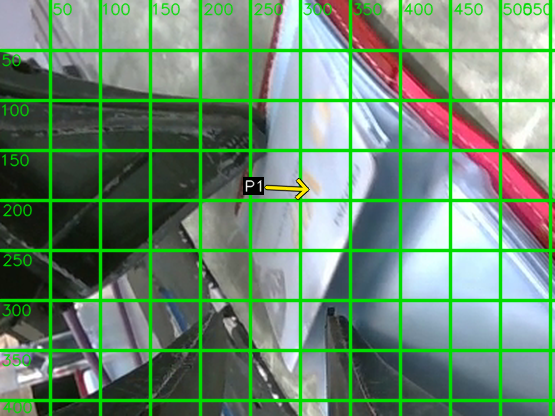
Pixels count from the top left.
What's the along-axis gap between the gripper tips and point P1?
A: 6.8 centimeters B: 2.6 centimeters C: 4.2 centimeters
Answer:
B
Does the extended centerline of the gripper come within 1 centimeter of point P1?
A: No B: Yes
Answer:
A
